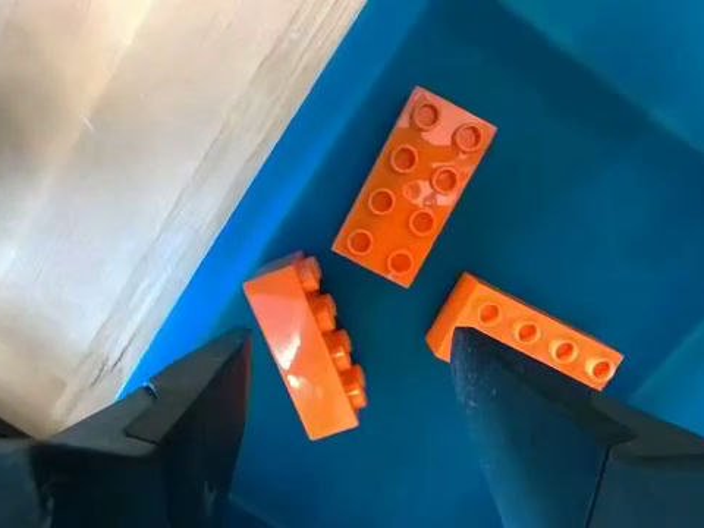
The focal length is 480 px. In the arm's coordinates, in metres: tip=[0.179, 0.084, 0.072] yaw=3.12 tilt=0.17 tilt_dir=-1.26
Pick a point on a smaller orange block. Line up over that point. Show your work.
Smaller orange block: at (295, 310)
Spot straight below the gripper: (354, 275)
Gap right in the image ≈ -0.021 m
Gap up in the image ≈ -0.006 m
Image right, in the arm's axes = (cos(yaw), sin(yaw)) = (cos(3.12), sin(3.12)) = (-1.000, 0.022)
Image up, in the arm's axes = (-sin(yaw), cos(yaw)) = (-0.022, -1.000)
Move = gap right × image right + gap up × image up = -0.021 × (-1.000, 0.022) + (-0.006) × (-0.022, -1.000) = (0.021, 0.006) m
Goal = tip + move = (0.179, 0.084) + (0.021, 0.006) = (0.200, 0.090) m
Length of the move = √(0.021² + 0.006²) = 0.022 m
Already lined up (within 0.02 m)? 0.022 ≥ 0.02, so no
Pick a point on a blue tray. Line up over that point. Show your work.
Blue tray: at (612, 222)
Spot straight below the gripper: (354, 275)
Gap right in the image ≈ 0.102 m
Gap up in the image ≈ 0.022 m
Image right, in the arm's axes = (cos(yaw), sin(yaw)) = (cos(3.12), sin(3.12)) = (-1.000, 0.022)
Image up, in the arm's axes = (-sin(yaw), cos(yaw)) = (-0.022, -1.000)
Move = gap right × image right + gap up × image up = 0.102 × (-1.000, 0.022) + 0.022 × (-0.022, -1.000) = (-0.102, -0.020) m
Goal = tip + move = (0.179, 0.084) + (-0.102, -0.020) = (0.077, 0.064) m
Length of the move = √((-0.102)² + (-0.020)²) = 0.104 m
Already lined up (within 0.02 m)? 0.104 ≥ 0.02, so no
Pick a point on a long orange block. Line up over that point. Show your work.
Long orange block: at (439, 140)
Spot straight below the gripper: (354, 275)
Gap right in the image ≈ 0.028 m
Gap up in the image ≈ 0.053 m
Image right, in the arm's axes = (cos(yaw), sin(yaw)) = (cos(3.12), sin(3.12)) = (-1.000, 0.022)
Image up, in the arm's axes = (-sin(yaw), cos(yaw)) = (-0.022, -1.000)
Move = gap right × image right + gap up × image up = 0.028 × (-1.000, 0.022) + 0.053 × (-0.022, -1.000) = (-0.029, -0.052) m
Goal = tip + move = (0.179, 0.084) + (-0.029, -0.052) = (0.150, 0.032) m
Length of the move = √((-0.029)² + (-0.052)²) = 0.060 m
Already lined up (within 0.02 m)? 0.060 ≥ 0.02, so no
